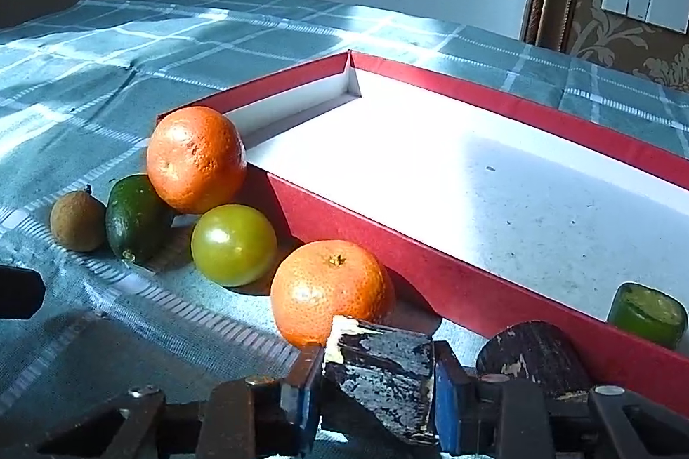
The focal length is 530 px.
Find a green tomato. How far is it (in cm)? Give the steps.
Position in the image: (234, 245)
Endpoints: (234, 204), (234, 286)
Apparent size = 286 − 204 = 82 px
Real size ≈ 3.2 cm
Distance = focal length × real size / apparent size = 530 × 3.2 / 82 = 20.7 cm
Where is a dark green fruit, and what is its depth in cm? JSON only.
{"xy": [136, 220], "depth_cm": 20.5}
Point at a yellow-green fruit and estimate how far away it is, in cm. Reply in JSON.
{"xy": [78, 213], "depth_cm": 20.4}
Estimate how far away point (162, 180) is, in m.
0.204
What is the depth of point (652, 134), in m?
0.429
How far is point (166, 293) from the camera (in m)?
0.203
